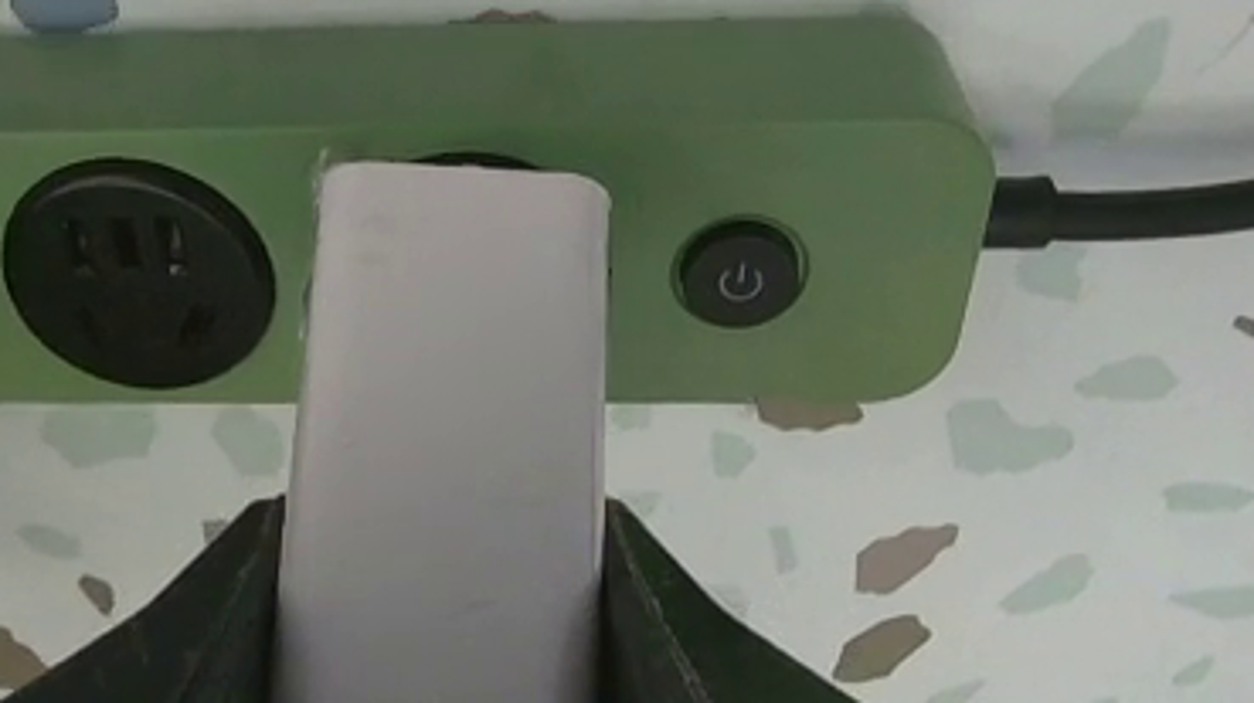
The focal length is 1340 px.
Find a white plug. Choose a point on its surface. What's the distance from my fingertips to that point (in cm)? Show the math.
Where the fingertips would meet: at (435, 518), depth ≈ 14.9 cm
White plug: at (450, 439), depth ≈ 13.0 cm
Forward = object depth - fingertip depth = 13.0 - 14.9 = -1.9 cm
Right of the fingertips ≈ 0.2 cm
Down from the fingertips ≈ -1.0 cm
Distance = √(forward² + right² + down²) = √((-1.9)² + 0.2² + (-1.0)²) = 2.2 cm
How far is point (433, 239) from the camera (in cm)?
14.0
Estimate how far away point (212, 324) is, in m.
0.18
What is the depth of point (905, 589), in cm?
24.3
